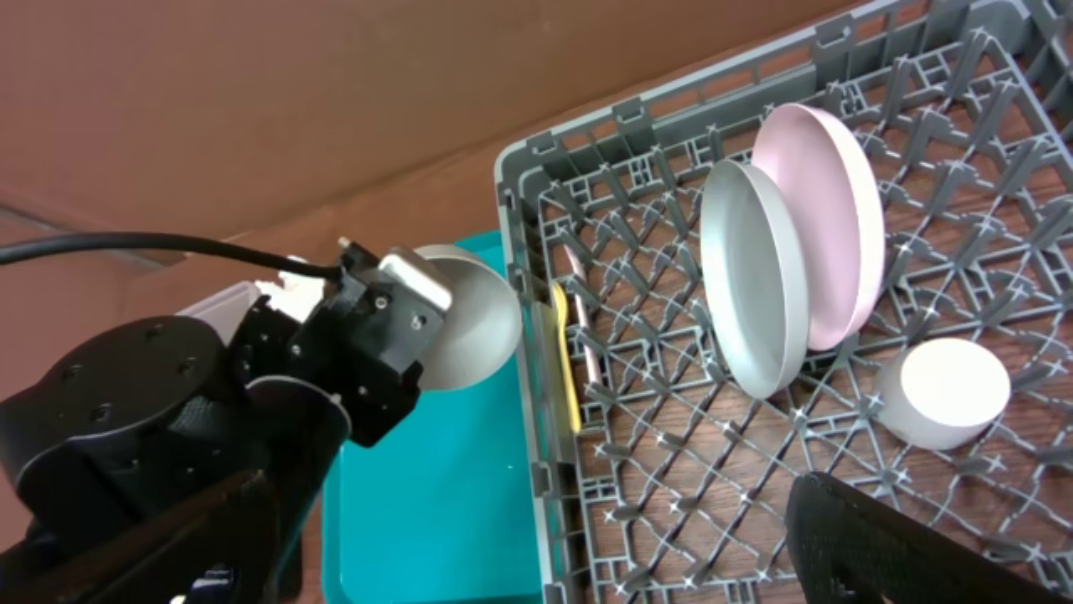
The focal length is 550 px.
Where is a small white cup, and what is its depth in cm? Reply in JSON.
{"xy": [948, 390], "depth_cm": 34.8}
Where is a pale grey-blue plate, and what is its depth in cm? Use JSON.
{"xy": [755, 277], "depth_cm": 43.5}
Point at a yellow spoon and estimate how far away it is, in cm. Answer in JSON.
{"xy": [565, 356], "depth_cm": 55.3}
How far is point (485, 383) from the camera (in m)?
0.62
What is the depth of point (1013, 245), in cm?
43.9
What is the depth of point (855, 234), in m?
0.34
